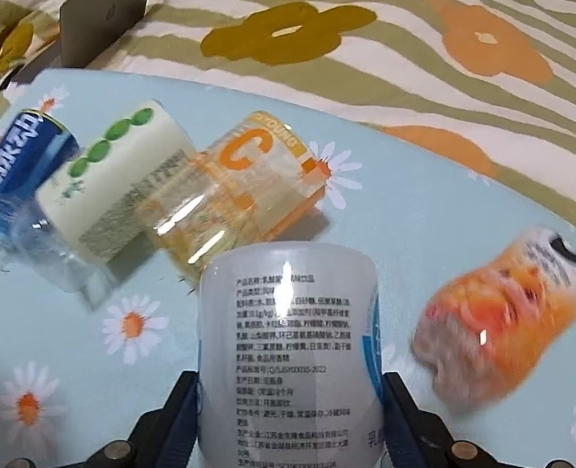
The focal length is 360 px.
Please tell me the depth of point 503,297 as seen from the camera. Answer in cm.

12.5 cm

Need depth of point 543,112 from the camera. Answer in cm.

47.6 cm

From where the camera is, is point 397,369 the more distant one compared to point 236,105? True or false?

False

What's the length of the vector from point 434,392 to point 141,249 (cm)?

18.9 cm

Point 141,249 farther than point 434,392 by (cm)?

4.7 cm

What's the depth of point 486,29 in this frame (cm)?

58.3 cm

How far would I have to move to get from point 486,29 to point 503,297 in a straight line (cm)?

73.9 cm

